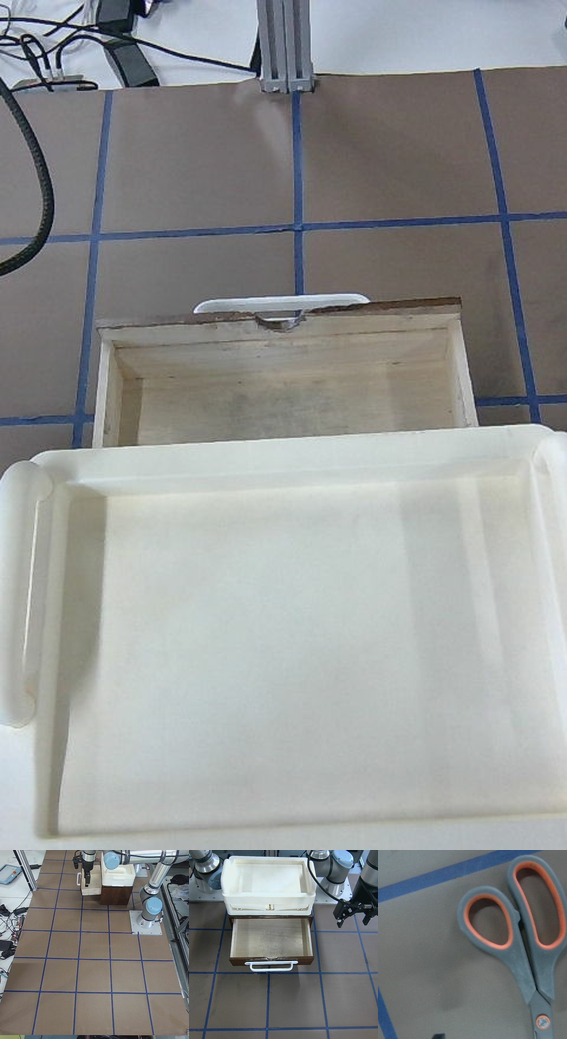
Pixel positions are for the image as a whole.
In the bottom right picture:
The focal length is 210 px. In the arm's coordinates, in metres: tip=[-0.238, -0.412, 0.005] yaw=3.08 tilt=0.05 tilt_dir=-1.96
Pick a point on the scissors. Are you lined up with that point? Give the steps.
Scissors: at (529, 946)
Spot straight below the gripper: (507, 1028)
Error right in the picture: about 0.017 m
Error up in the picture: about 0.068 m
Picture right, in the arm's axes = (cos(yaw), sin(yaw)) = (cos(3.08), sin(3.08)) = (-0.998, 0.062)
Picture up, in the arm's axes = (-sin(yaw), cos(yaw)) = (-0.062, -0.998)
Move = error right * picture right + error up * picture up = 0.017 * (-0.998, 0.062) + 0.068 * (-0.062, -0.998) = (-0.021, -0.067) m
New position = tip + move = (-0.238, -0.412) + (-0.021, -0.067) = (-0.259, -0.479) m
Distance to move = sqrt((-0.021)^2 + (-0.067)^2) = 0.070 m
Lined up (within 0.02 m)? 0.070 >= 0.02, so no
